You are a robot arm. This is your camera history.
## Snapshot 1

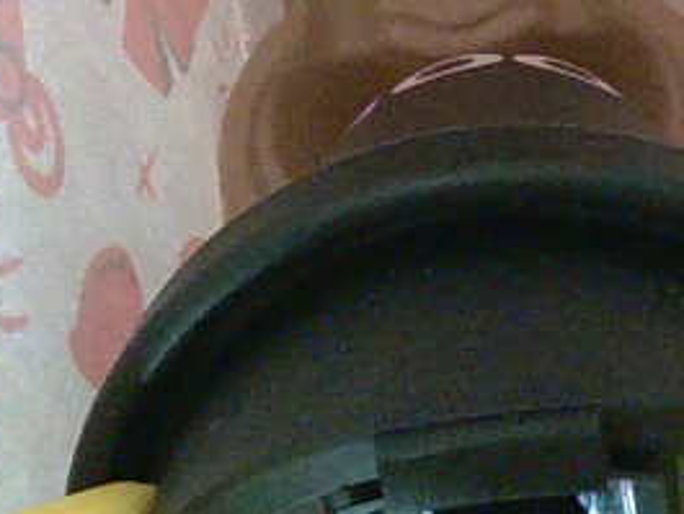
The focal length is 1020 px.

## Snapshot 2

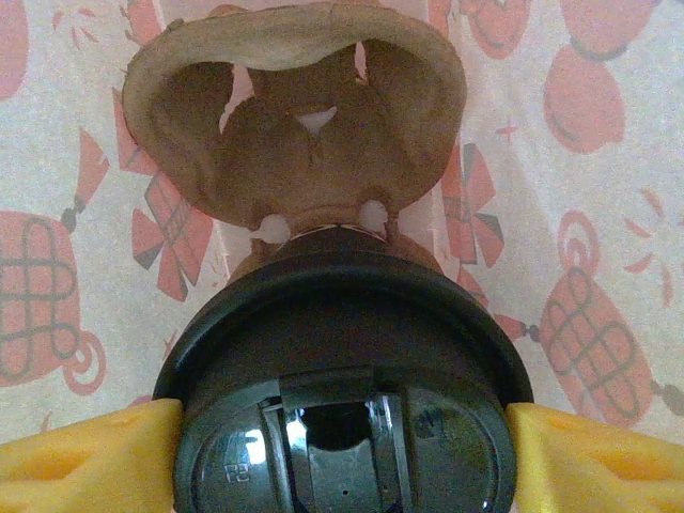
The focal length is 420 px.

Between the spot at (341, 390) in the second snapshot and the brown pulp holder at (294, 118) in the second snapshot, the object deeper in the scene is the brown pulp holder at (294, 118) in the second snapshot.
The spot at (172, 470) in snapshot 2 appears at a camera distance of 9 cm.
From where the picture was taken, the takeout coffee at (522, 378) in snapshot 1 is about 7 cm away.
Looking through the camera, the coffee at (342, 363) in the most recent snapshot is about 7 cm away.
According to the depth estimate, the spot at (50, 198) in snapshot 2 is 9 cm from the camera.
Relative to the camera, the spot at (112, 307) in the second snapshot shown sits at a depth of 11 cm.
